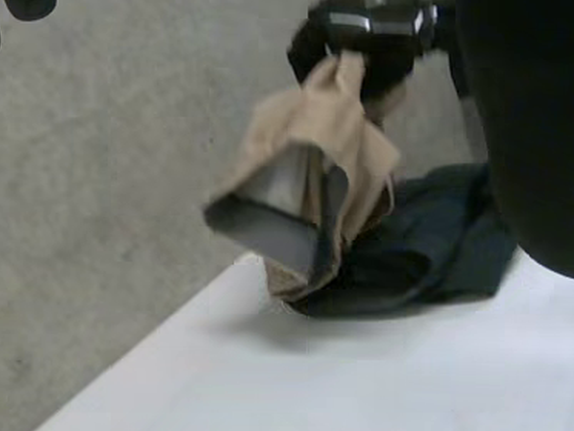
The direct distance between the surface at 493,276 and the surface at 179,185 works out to 485 mm.
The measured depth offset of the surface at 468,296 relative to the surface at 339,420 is 95 mm.
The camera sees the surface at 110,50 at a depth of 825 mm.
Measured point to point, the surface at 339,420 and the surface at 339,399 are 28 mm apart.
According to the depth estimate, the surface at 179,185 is 890 mm from the camera.
